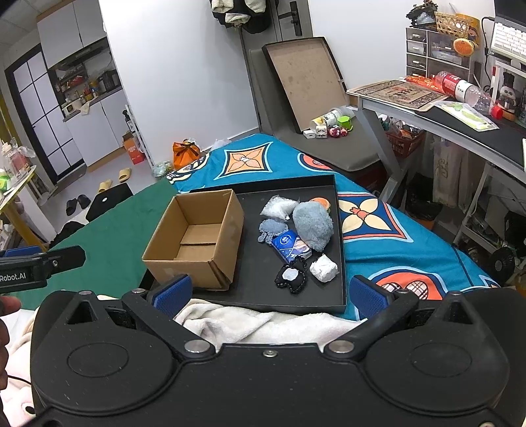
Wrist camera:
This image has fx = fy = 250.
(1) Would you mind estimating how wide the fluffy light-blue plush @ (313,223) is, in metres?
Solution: 0.09 metres
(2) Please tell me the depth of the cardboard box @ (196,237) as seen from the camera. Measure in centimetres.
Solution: 56 centimetres
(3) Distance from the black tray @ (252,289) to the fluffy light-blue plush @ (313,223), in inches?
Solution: 7 inches
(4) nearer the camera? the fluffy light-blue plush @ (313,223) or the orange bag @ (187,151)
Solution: the fluffy light-blue plush
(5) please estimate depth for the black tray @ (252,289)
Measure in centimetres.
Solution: 45 centimetres
